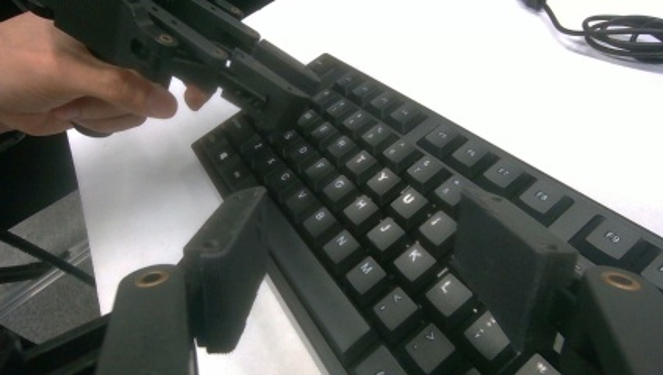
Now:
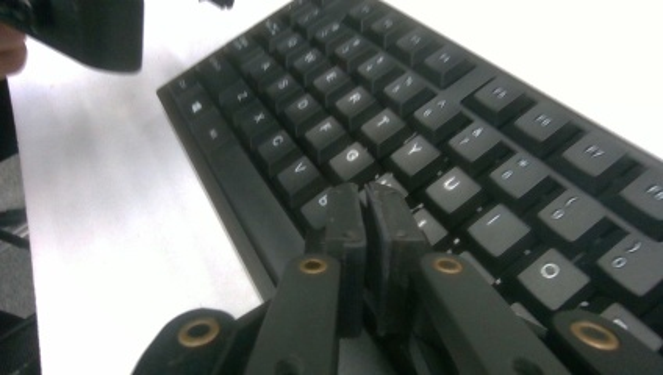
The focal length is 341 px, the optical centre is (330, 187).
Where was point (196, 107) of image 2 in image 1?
[223, 155]
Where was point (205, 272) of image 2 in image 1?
hidden
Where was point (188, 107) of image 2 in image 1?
[217, 155]
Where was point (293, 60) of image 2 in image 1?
[296, 118]
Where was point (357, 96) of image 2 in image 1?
[342, 142]
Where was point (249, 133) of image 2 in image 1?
[263, 172]
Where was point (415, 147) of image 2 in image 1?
[383, 176]
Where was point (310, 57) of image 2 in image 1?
[308, 115]
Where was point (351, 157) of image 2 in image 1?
[338, 185]
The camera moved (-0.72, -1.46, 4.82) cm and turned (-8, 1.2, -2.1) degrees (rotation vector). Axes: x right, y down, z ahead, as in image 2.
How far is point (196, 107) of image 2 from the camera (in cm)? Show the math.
In image 1: (223, 155)
Lens distortion: small
With the camera's turn undone = (223, 155) rotated by (8, -1.2, 2.1) degrees = (215, 101)
Shift in x = 215 − 196 = 19 px
Pixels from centre = 215 − 330 = -115 px
Depth = (focal length × move right − pixels from centre × move ahead) ÷ shift = (341 × (-0.72) − (-115) × 4.82) ÷ 19 = (-245.52 − (-554.3)) ÷ 19 = 308.78 ÷ 19 = 16.3 cm
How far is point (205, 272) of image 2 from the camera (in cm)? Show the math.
In image 1: hidden, so can't triangulate
Depth by eye ≈ 14.4 cm
